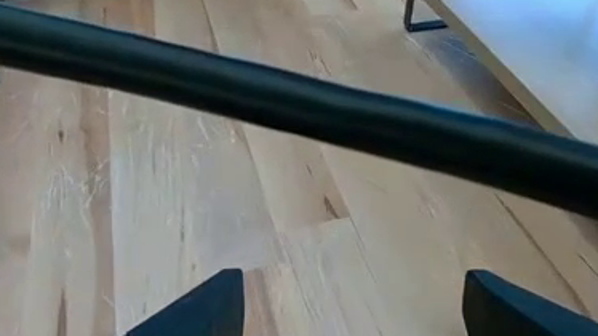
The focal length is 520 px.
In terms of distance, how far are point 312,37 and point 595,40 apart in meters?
0.211

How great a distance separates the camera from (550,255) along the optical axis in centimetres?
27.1

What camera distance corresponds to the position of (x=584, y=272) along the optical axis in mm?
262

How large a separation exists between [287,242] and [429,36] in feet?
0.820

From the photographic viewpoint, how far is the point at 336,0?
48.8 centimetres

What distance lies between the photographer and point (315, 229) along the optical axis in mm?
287

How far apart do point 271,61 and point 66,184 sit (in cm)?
18.0

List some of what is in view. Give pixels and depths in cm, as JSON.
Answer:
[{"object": "tabletop", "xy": [269, 234], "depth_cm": 28.5}]

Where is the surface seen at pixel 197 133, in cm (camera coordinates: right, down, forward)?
(-6.8, -2.2, 34.9)

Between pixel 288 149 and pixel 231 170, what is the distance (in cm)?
4.0

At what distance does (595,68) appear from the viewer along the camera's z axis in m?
0.319

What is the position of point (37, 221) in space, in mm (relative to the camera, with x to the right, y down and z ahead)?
(-149, 31, 294)

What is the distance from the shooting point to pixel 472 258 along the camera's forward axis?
0.270 m

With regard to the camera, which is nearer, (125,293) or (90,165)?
(125,293)

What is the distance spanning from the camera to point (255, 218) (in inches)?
11.55

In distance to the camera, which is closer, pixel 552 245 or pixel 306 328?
pixel 306 328

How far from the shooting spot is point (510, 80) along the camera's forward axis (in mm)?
320

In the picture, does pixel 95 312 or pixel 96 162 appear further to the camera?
pixel 96 162
